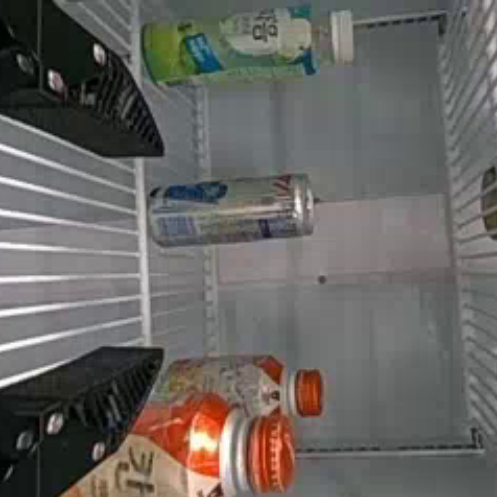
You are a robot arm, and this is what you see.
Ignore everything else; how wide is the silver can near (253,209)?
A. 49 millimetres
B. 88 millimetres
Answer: A.
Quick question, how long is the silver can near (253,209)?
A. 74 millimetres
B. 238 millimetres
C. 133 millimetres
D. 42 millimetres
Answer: C.
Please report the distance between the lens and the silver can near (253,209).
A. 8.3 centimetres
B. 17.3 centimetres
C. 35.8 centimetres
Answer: C.
